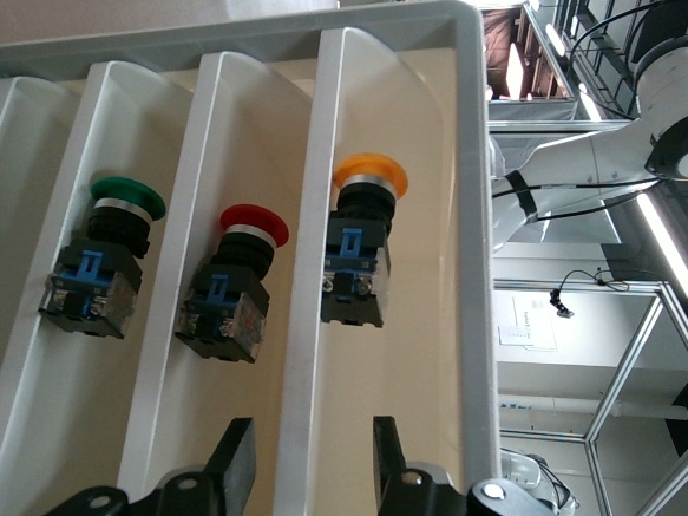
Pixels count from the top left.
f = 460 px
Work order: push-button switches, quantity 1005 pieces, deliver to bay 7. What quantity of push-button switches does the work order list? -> The work order lists 1005 pieces.
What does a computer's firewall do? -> A firewall monitors network traffic and blocks connections that its rules don't allow.
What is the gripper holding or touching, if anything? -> The gripper isn't holding anything.
the spot at (470, 217) further than 90mm from cam -> Yes.
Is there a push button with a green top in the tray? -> Yes, there is a push button with a green top in the tray.
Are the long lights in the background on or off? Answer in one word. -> On
